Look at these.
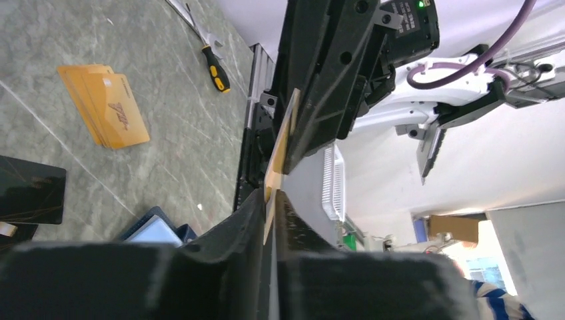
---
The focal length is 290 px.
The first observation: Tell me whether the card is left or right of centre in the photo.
left

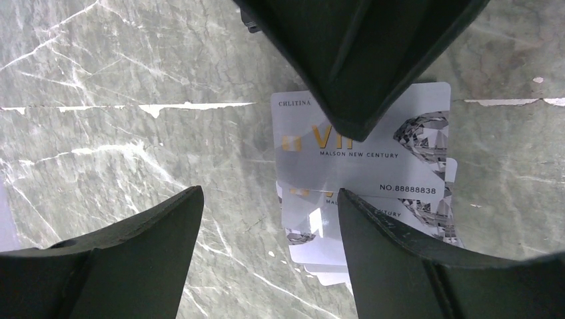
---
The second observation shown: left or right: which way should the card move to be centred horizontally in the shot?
left

